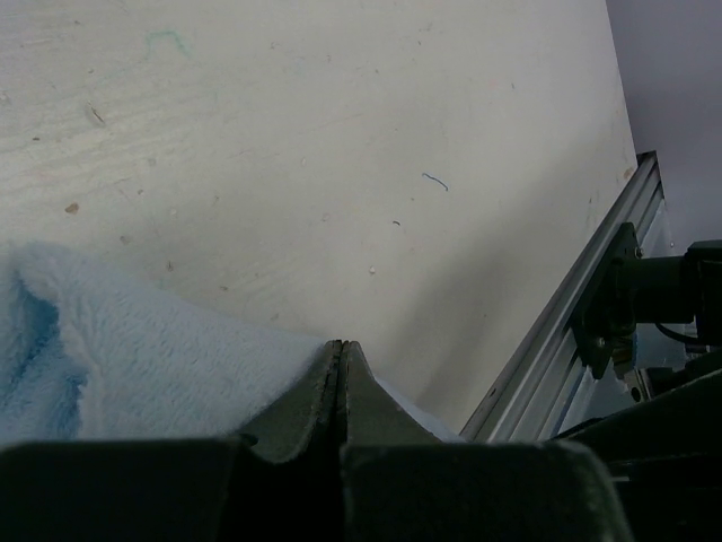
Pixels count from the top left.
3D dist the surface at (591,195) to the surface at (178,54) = 408mm
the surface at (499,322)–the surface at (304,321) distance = 160mm
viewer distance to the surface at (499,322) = 291mm
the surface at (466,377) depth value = 260mm
